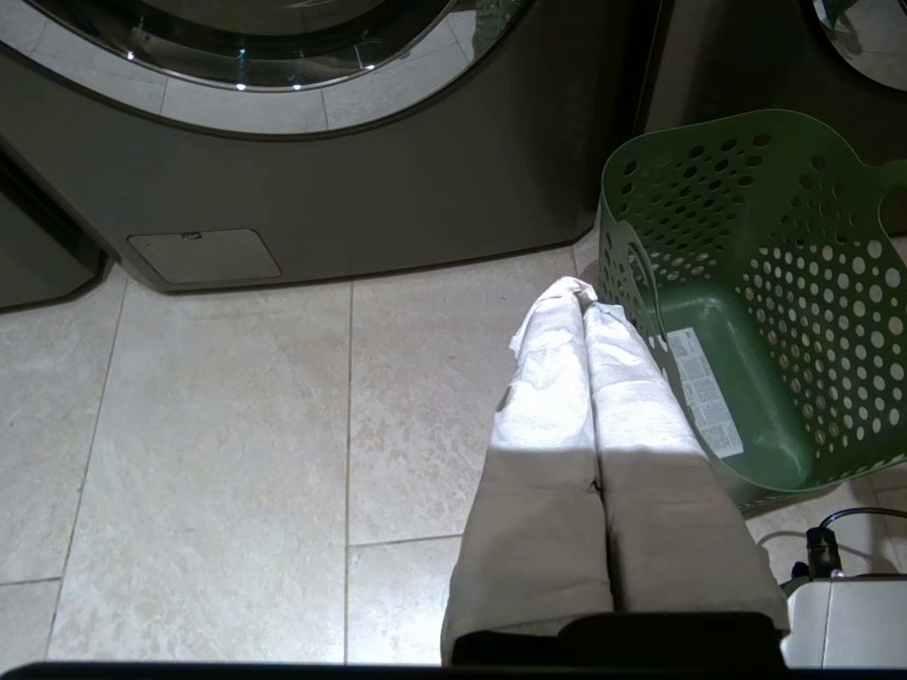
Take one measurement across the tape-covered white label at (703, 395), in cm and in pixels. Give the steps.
Real size ≈ 18.9 cm
Edge pixels: (675, 331), (729, 455)
Apparent size = sqrt((729 - 675)^2 + (455 - 331)^2) = 135 px
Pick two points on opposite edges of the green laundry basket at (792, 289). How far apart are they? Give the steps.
Real size ≈ 42.1 cm
Edge pixels: (742, 115), (847, 478)
Apparent size = sqrt((847 - 742)^2 + (478 - 115)^2) = 378 px
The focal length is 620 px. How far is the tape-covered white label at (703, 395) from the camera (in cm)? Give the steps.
Distance from the camera = focal length * real size / apparent size = 620 * 18.9 / 135 = 86.8 cm
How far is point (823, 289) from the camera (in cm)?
70.8
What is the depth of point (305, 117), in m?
0.640
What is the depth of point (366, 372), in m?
0.852
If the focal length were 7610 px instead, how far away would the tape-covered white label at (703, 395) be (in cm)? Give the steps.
Distance from the camera = focal length * real size / apparent size = 7610 * 18.9 / 135 = 1065.4 cm
